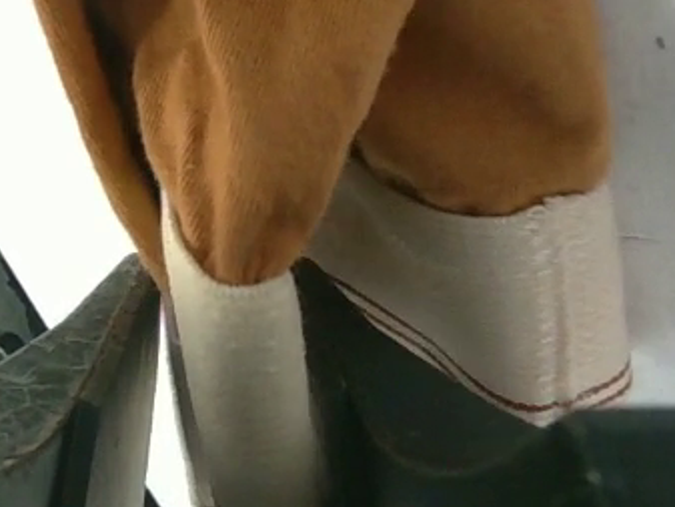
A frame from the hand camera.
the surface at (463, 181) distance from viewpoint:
10.2 centimetres.
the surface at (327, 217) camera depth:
12.2 centimetres.
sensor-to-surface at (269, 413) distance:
10.0 centimetres.
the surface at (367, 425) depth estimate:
7.9 centimetres.
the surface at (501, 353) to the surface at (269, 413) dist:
3.3 centimetres.
